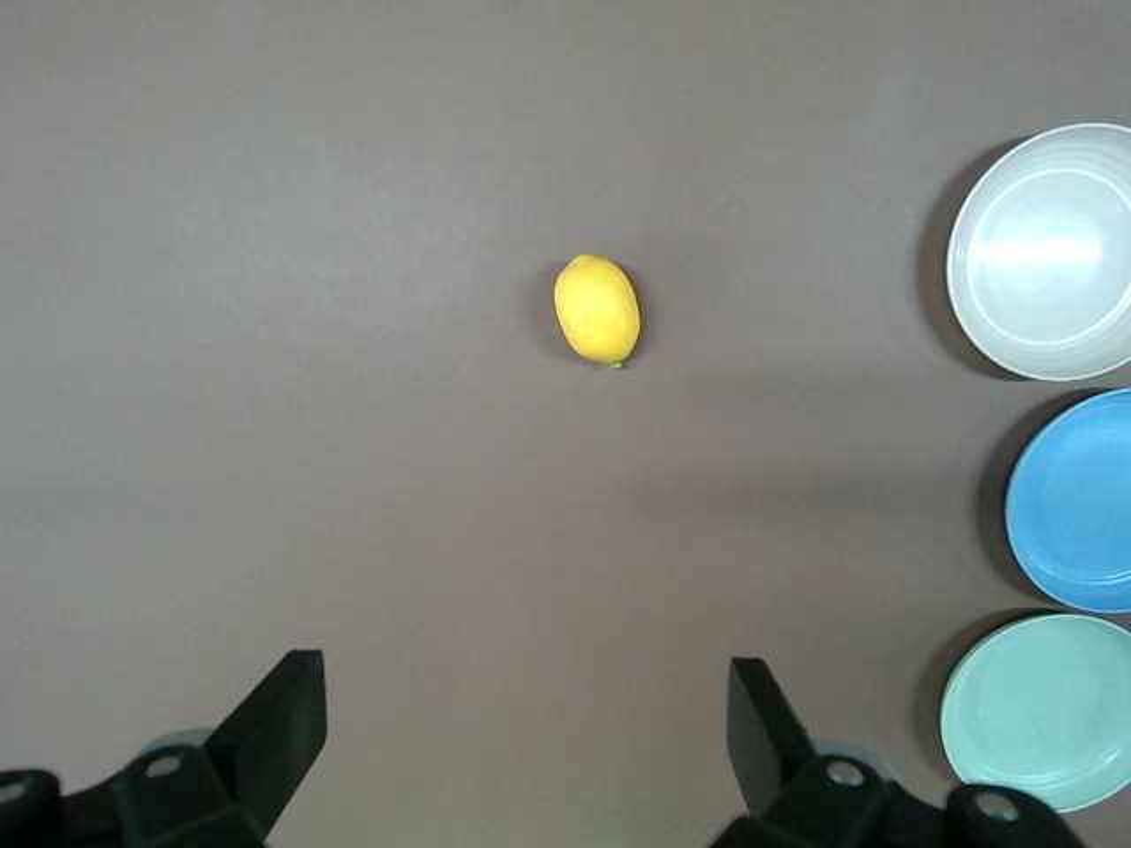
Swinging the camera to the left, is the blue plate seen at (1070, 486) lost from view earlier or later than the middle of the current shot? earlier
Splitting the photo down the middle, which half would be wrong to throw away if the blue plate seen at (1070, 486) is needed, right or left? right
